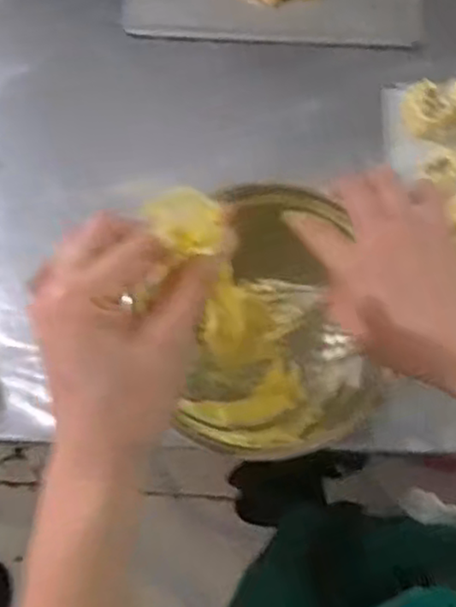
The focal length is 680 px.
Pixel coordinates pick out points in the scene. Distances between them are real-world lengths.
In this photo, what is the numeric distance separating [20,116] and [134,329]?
486mm

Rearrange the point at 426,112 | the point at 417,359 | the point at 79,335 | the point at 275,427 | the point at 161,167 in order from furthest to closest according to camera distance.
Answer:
the point at 161,167 → the point at 426,112 → the point at 275,427 → the point at 417,359 → the point at 79,335

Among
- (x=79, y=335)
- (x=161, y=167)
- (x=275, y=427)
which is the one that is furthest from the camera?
(x=161, y=167)

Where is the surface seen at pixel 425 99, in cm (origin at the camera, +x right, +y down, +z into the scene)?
(19.7, -20.3, 64.1)

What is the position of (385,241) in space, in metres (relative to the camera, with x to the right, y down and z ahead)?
(0.093, -0.037, 0.392)

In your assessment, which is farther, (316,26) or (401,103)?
(316,26)

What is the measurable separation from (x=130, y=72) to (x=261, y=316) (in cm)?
40.8

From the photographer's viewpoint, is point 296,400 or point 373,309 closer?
point 373,309

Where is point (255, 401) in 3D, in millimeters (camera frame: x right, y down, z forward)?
(25, 82, 600)

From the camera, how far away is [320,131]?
27.54 inches

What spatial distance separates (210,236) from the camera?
322mm

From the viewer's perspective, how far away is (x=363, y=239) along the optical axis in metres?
0.399

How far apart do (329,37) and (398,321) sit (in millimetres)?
466

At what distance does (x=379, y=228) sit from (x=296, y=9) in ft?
1.444

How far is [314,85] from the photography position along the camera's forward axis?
2.352ft

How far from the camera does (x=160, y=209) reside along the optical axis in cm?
30.9

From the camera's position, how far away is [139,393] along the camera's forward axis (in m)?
0.312

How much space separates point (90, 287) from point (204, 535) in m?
1.080

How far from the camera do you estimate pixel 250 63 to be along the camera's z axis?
2.402 ft

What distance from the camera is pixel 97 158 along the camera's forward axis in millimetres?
706

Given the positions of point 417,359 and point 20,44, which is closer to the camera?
point 417,359

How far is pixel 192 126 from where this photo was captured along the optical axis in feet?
2.358

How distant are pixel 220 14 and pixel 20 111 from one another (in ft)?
0.799
